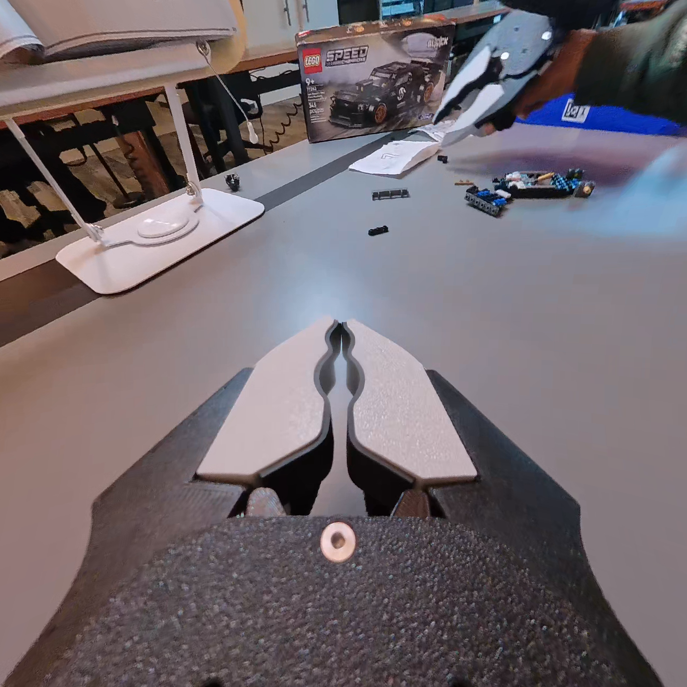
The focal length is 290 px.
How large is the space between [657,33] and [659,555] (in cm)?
44.9

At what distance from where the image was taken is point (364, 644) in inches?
1.52

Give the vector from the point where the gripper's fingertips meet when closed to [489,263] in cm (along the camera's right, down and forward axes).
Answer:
(14.1, -6.7, 13.4)

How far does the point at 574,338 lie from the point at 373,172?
1.222 ft

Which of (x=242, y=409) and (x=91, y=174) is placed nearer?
(x=242, y=409)

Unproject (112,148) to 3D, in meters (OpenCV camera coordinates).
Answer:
(-2.489, -2.096, 3.101)

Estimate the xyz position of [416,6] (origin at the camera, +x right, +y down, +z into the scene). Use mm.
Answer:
(1128, -5220, 4466)

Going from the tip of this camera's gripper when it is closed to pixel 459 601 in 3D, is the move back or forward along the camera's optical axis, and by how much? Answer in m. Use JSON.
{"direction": "back", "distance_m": 0.101}

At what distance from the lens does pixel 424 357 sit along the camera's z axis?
8.34 inches

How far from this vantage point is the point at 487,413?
0.18 metres

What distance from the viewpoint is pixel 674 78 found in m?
0.28

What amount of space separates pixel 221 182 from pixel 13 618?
52.9cm

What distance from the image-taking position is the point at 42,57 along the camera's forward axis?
21.1cm

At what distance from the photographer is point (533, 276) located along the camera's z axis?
0.26 metres

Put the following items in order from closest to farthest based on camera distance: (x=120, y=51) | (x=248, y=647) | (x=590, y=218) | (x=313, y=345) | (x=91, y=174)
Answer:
(x=248, y=647) → (x=313, y=345) → (x=120, y=51) → (x=590, y=218) → (x=91, y=174)

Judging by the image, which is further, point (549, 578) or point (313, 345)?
point (313, 345)

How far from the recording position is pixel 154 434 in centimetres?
18.9

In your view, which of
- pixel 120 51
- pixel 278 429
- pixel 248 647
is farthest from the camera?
pixel 120 51

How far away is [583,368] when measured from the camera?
0.19 meters

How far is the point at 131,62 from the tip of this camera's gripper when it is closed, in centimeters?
30.5

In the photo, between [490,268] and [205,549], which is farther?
[490,268]

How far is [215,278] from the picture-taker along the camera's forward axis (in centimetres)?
30.1

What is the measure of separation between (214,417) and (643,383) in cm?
25.0

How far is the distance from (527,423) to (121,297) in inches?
14.51

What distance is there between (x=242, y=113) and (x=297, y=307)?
2491mm

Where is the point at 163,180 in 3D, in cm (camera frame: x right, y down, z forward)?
(-103.3, -93.6, 165.6)

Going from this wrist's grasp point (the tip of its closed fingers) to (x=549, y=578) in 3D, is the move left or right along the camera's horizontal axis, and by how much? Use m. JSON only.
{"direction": "right", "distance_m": 0.036}
